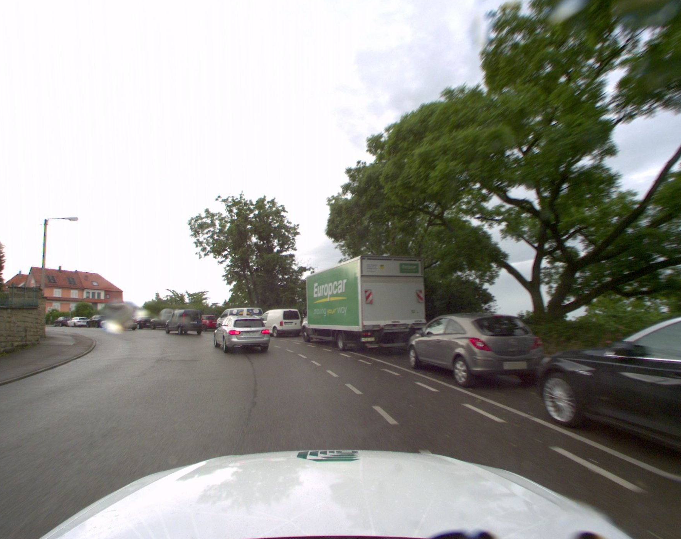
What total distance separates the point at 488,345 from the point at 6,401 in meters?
9.60

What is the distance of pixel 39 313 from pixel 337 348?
51.7ft

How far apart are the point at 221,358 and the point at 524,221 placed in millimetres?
14091

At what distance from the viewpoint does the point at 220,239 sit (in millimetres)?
37270

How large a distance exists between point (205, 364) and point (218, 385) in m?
3.77

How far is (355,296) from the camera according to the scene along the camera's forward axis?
520 inches

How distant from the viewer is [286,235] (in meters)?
33.3

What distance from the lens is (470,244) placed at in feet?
47.5

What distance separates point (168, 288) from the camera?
48.7 m

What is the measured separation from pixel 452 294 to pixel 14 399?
15.1 meters

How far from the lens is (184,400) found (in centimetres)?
660

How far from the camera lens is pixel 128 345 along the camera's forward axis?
728 inches

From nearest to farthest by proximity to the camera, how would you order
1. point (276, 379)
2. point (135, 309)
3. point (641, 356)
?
1. point (641, 356)
2. point (276, 379)
3. point (135, 309)

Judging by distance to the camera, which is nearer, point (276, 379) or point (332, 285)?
point (276, 379)

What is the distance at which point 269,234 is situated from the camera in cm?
3347

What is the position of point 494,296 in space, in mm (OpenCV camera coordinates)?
(7558, 1398, 18921)

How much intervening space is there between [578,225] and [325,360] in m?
11.7

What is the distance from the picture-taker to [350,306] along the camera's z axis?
13607mm

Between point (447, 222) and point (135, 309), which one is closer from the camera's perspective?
point (447, 222)

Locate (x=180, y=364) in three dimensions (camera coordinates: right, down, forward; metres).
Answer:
(-5.07, 2.96, 11.28)

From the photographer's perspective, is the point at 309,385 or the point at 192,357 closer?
the point at 309,385

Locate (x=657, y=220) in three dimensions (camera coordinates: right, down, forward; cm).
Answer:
(971, -144, 1224)

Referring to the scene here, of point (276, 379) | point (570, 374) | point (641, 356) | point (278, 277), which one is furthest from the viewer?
point (278, 277)
